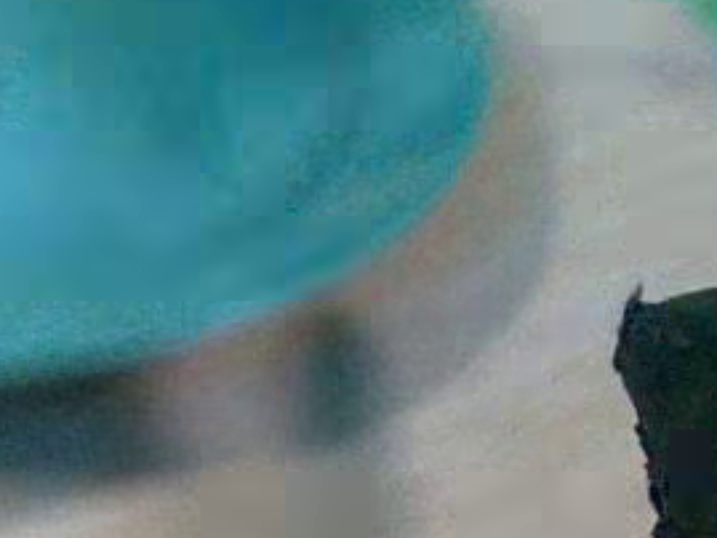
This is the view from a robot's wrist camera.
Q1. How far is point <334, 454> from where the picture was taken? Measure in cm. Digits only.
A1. 19.5

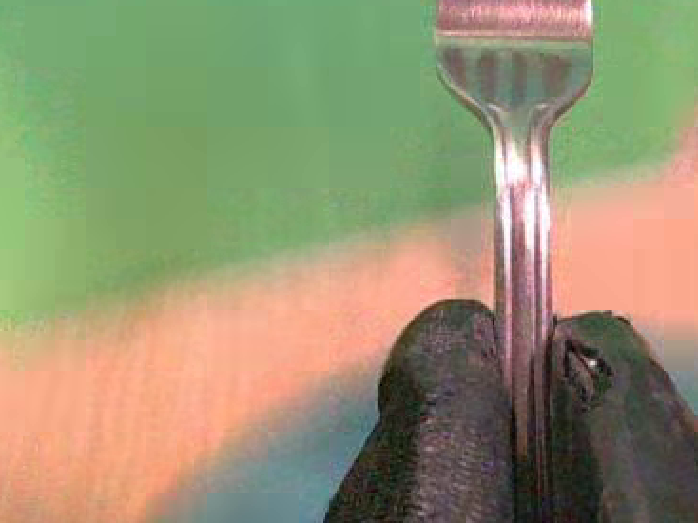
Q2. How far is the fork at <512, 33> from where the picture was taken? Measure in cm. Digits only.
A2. 11.7

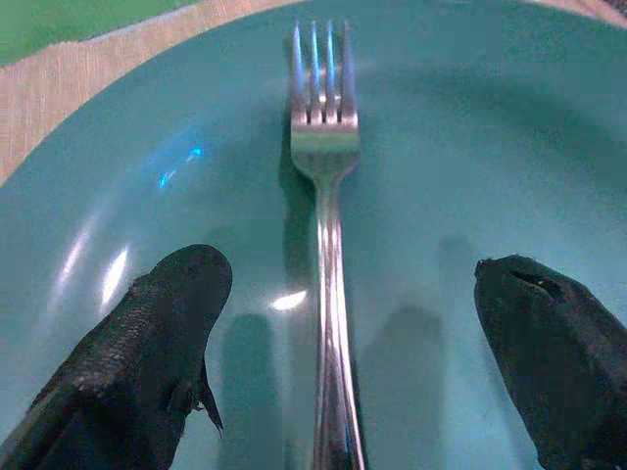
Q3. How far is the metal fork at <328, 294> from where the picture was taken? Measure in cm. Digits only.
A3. 11.3

